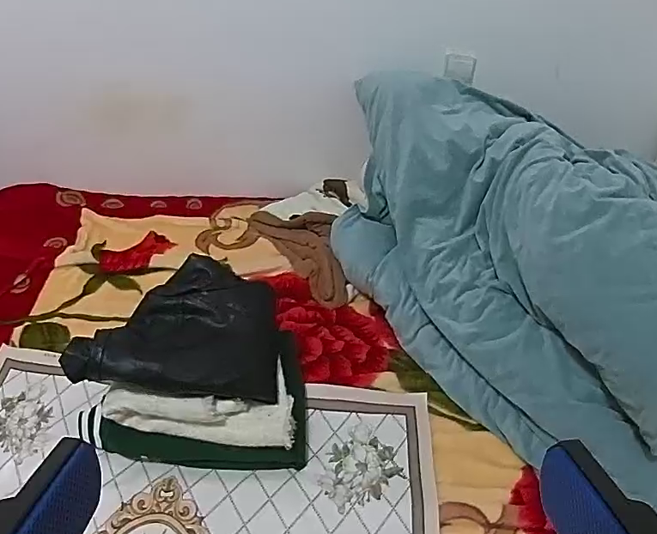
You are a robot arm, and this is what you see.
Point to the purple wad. The camera can't see the purple wad from here.
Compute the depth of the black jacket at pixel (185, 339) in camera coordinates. 943 mm
